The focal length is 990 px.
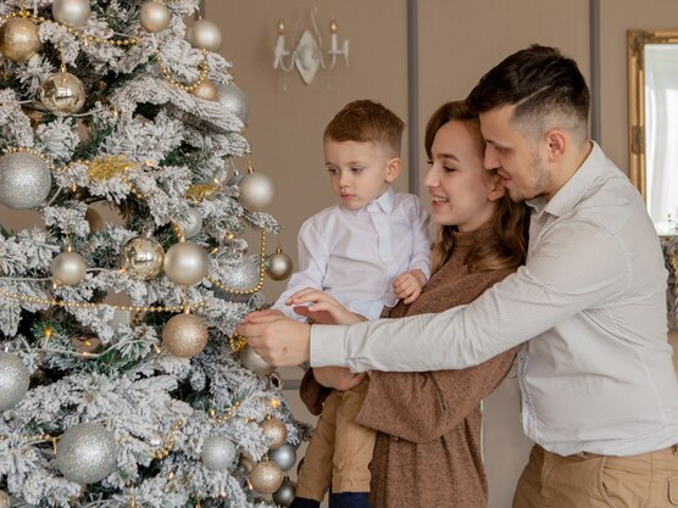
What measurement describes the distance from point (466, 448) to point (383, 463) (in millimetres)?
175

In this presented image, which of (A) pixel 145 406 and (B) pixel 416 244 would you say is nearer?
(A) pixel 145 406

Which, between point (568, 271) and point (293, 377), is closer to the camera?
point (568, 271)

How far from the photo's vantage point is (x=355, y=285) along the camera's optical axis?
230 cm

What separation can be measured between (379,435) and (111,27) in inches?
38.5

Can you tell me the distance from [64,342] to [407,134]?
368 cm

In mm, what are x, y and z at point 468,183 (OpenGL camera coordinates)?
(276, 151, -2099)

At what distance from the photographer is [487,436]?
5.02m

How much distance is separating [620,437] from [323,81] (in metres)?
3.61

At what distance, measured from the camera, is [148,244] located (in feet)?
5.56

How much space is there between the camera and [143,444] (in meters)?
1.71

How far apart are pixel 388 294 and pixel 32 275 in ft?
2.79

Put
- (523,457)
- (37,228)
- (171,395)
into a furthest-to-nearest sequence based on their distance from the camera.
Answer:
(523,457) > (171,395) > (37,228)

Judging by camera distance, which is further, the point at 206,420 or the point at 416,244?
the point at 416,244

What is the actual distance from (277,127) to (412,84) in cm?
75

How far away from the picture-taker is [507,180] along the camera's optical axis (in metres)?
2.04

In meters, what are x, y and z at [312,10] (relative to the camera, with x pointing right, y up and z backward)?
(-0.14, 1.29, -5.21)

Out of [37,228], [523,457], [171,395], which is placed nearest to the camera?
[37,228]

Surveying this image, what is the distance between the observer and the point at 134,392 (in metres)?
1.74

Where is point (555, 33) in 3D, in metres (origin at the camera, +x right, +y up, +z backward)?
(1.16, 1.19, -5.30)

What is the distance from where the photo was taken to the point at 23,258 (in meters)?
1.66

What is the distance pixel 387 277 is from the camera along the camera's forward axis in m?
2.29

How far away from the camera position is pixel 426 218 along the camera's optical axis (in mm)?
2394
